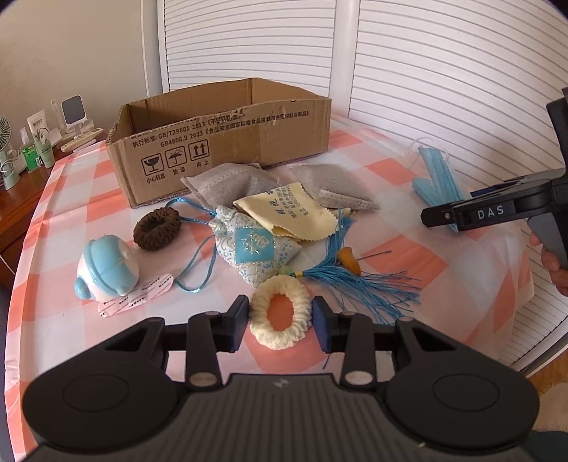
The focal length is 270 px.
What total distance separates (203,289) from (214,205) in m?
0.081

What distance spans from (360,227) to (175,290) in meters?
0.164

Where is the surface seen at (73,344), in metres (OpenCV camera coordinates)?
(-0.149, 0.076, 0.136)

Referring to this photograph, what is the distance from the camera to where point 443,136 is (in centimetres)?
41.1

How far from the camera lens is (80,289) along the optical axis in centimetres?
14.0

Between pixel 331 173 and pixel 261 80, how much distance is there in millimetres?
287

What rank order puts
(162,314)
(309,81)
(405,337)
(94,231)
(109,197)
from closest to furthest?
1. (405,337)
2. (162,314)
3. (94,231)
4. (109,197)
5. (309,81)

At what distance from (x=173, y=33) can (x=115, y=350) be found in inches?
41.52

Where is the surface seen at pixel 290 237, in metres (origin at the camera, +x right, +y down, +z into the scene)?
(0.007, -0.001, 0.202)

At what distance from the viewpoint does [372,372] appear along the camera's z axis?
0.062m

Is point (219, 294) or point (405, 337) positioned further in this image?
point (219, 294)

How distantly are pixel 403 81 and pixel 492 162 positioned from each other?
9.12 inches

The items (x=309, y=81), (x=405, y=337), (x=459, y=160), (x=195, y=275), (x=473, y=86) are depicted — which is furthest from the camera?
(x=309, y=81)

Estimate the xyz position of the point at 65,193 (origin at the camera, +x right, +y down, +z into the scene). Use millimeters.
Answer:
(-300, -64, 275)

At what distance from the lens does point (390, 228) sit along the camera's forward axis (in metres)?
0.233

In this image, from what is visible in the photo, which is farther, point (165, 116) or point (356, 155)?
point (165, 116)

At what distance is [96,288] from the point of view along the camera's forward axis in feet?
0.472

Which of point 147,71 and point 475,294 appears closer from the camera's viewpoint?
point 475,294

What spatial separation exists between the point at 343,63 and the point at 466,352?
0.555 metres

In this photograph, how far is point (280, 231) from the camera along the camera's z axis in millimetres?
195

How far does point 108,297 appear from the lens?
15.4cm

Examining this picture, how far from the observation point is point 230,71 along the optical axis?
664mm

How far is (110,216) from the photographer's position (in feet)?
0.793
